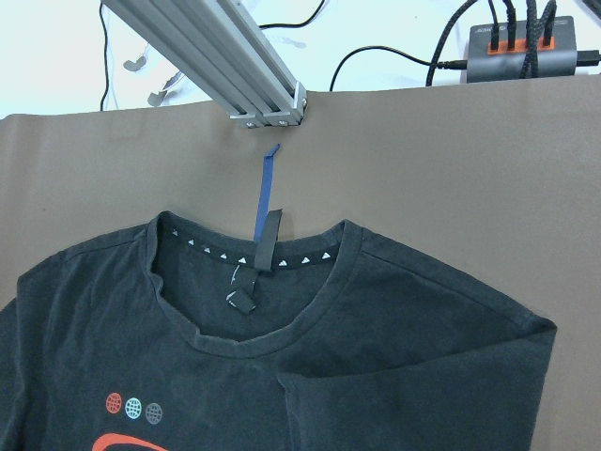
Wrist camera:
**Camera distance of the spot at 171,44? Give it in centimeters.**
28.8 centimeters

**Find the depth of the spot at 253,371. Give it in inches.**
14.1 inches

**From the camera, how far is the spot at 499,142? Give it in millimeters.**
331 millimeters

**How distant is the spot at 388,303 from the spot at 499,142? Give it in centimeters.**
14.9 centimeters

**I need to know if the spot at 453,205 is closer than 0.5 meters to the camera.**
yes

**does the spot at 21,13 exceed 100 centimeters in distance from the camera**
no

